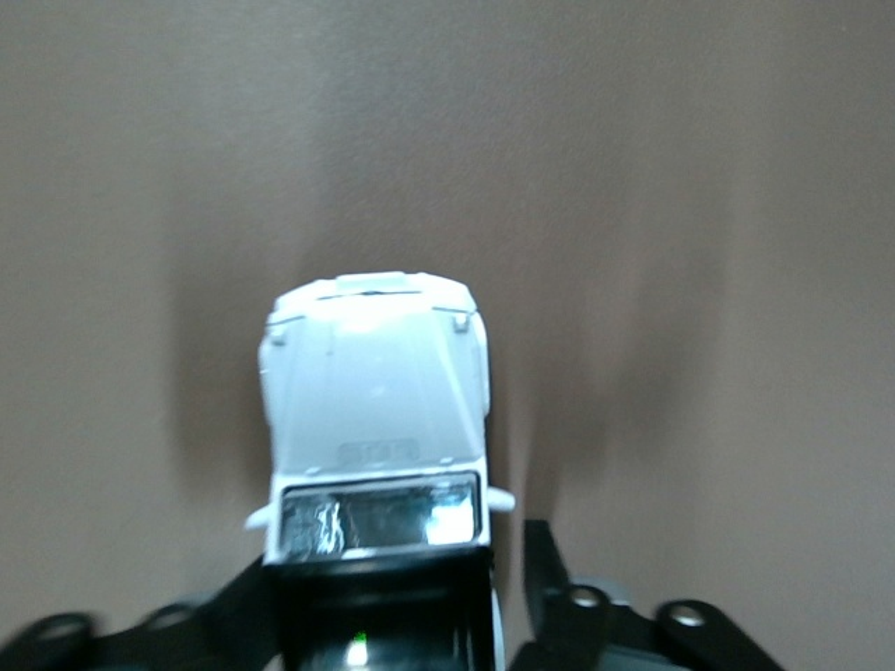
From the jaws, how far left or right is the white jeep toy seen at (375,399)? About 5 mm to the left, I think.
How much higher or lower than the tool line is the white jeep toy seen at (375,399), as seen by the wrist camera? Moving 55 mm up aligns it.
